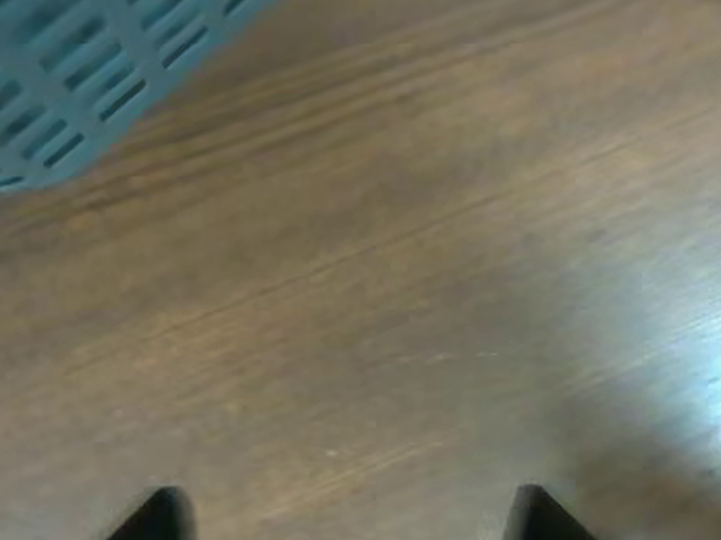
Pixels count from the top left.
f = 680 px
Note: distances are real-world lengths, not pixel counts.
What is the direct line distance between point <447, 138> and point <289, 88>? Tell me briefly.
Around 3.4 in, point to point.
Estimate how far from the lens point <150, 281> is. Answer in a sentence.
It's about 13.5 in away.
How far back from the lens is point <447, 138>? Answer in a sentence.
The camera is 14.0 in from point <447, 138>.
Give the range difference of point <333, 150> relative to point <65, 61>. Tell me briefly.
Close to 4.6 in.
What is the distance between the camera and point <566, 372>? Answer in a sentence.
Point <566, 372> sits about 13.5 in away.
